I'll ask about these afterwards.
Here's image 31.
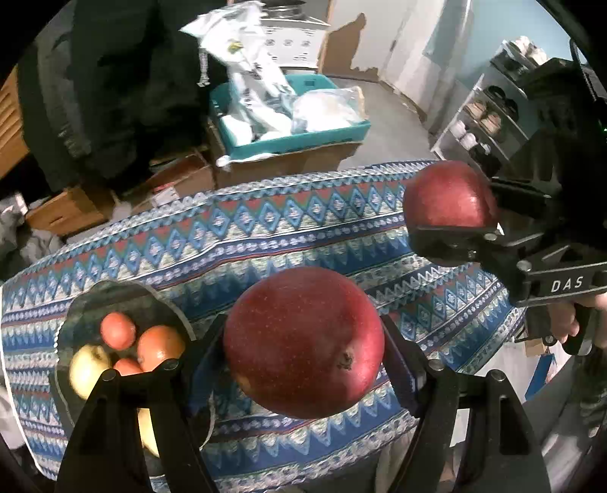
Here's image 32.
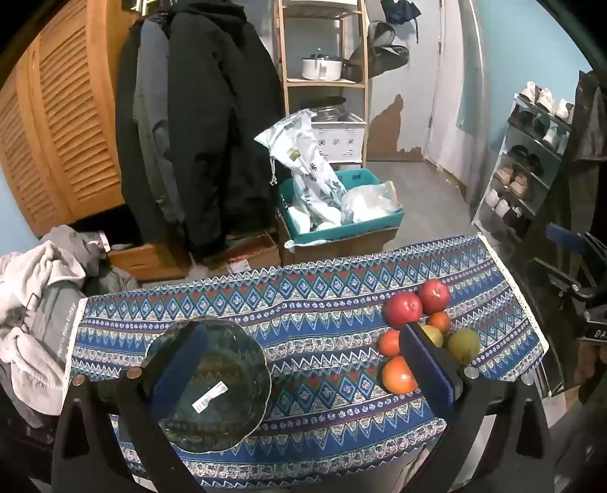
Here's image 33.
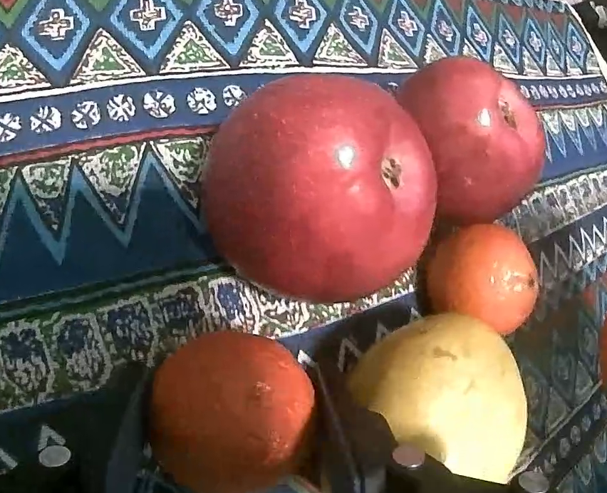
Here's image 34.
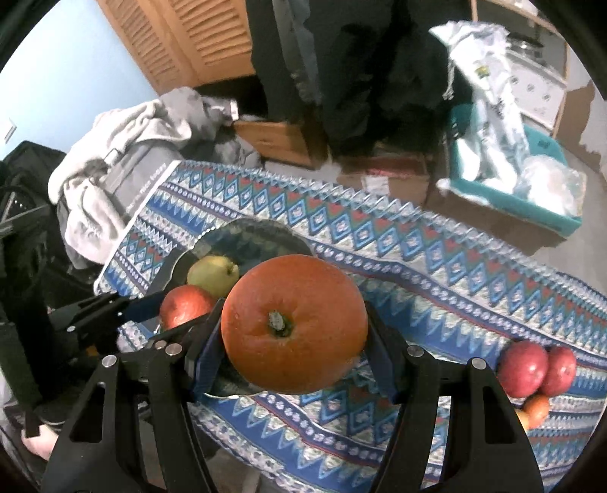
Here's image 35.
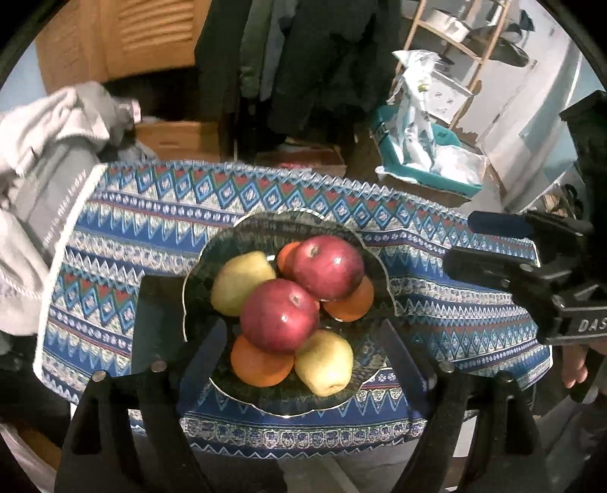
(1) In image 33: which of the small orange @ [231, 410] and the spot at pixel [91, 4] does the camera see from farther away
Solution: spot at pixel [91, 4]
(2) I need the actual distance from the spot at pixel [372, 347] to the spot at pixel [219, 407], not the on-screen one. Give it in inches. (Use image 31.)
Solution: 9.2
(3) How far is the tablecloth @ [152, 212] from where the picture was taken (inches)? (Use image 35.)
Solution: 11.7
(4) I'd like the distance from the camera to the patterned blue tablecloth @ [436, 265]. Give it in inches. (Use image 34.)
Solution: 9.7
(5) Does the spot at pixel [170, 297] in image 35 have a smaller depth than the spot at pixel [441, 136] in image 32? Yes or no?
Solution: Yes.
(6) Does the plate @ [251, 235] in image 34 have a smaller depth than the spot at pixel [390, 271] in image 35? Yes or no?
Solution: No.
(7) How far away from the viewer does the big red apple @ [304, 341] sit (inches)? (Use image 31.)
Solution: 2.8
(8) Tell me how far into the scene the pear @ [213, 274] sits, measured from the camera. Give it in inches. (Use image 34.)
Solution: 11.5
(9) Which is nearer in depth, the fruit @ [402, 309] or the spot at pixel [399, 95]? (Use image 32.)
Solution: fruit @ [402, 309]
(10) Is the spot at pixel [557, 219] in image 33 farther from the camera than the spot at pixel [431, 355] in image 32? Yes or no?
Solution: Yes.
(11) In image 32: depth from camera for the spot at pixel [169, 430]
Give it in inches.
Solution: 10.3
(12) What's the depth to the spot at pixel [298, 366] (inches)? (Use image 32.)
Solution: 13.5
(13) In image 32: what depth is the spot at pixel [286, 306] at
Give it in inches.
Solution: 16.3
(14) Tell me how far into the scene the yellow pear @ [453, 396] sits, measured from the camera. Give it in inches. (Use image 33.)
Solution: 4.1
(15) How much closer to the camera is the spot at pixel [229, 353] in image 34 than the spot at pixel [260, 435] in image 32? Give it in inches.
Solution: 7.8
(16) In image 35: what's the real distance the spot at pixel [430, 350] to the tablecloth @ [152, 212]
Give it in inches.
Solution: 18.0
